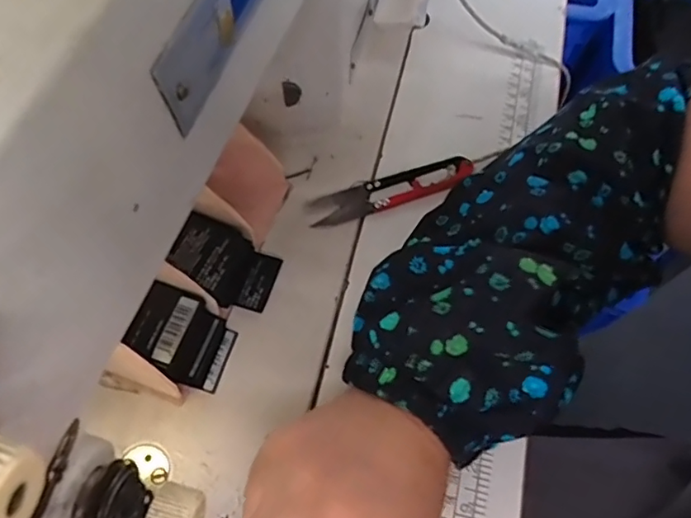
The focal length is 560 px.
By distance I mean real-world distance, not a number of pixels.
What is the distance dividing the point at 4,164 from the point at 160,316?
0.18 m

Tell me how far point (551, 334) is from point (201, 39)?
18.5 cm

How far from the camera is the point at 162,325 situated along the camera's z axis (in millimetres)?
274

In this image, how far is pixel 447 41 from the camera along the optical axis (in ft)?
1.33

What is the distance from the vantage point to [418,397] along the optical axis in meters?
0.24

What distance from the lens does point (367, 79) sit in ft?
1.24

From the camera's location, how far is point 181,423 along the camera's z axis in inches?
11.30

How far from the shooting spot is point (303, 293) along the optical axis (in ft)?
1.06

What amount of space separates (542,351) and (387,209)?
139 mm

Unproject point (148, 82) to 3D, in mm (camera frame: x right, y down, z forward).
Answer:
(-46, -41, 131)

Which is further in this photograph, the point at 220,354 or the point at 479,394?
the point at 220,354

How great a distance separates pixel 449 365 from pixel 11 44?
195mm

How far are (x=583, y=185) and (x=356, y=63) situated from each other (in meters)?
0.17

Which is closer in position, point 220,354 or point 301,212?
point 220,354

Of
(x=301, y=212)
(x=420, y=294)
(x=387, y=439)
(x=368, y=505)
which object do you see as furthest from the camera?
(x=301, y=212)

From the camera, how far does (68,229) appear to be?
116 millimetres

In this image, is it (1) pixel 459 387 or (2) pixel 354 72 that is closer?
(1) pixel 459 387

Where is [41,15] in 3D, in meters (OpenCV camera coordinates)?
(-0.059, -0.047, 0.109)

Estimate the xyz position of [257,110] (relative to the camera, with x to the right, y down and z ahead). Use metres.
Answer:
(-0.054, -0.092, 0.346)

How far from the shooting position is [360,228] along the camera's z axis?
0.34 metres

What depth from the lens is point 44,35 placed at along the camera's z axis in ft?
0.35

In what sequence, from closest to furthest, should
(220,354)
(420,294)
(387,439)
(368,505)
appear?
1. (368,505)
2. (387,439)
3. (420,294)
4. (220,354)

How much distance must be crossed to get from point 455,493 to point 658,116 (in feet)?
0.69
